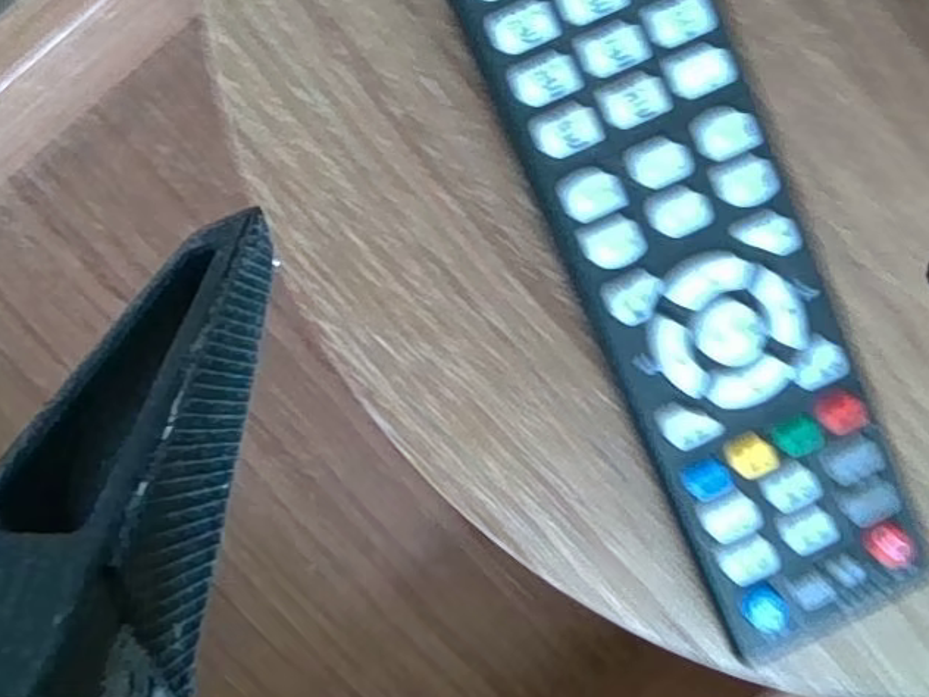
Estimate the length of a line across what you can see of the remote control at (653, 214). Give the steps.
Actual span: about 4.8 cm
Opposite edges: (561, 252), (777, 164)
Span in the image = sqrt((777 - 561)^2 + (252 - 164)^2) = 233 px
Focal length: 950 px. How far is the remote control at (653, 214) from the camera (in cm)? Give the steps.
Distance = focal length * actual span / span in the image = 950 * 4.8 / 233 = 19.6 cm
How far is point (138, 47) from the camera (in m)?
0.270
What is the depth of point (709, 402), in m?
0.196
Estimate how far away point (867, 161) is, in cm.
21.0
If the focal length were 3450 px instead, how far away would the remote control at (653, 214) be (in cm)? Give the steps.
Distance = focal length * actual span / span in the image = 3450 * 4.8 / 233 = 71.1 cm
